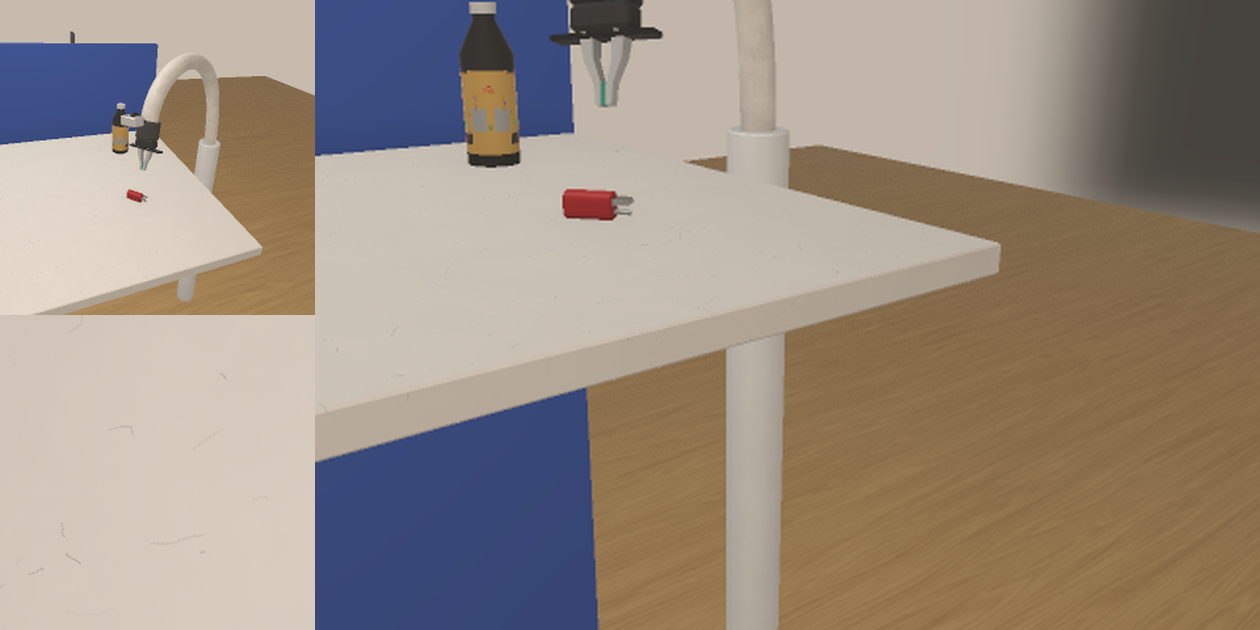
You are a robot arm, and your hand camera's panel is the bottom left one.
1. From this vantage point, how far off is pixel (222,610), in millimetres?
254 mm
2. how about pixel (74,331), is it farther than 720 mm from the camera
no
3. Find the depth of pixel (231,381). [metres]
0.274 m
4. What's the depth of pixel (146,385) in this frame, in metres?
0.279 m
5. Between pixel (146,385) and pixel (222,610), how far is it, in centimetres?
9.0 cm
